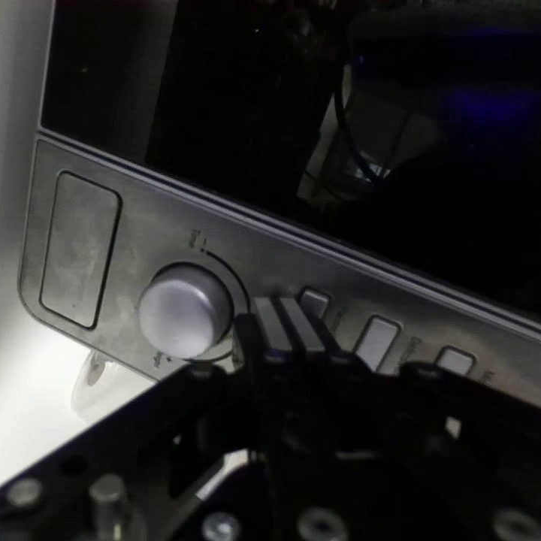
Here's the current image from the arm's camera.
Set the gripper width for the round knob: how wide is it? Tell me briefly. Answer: The round knob: about 3.1cm.
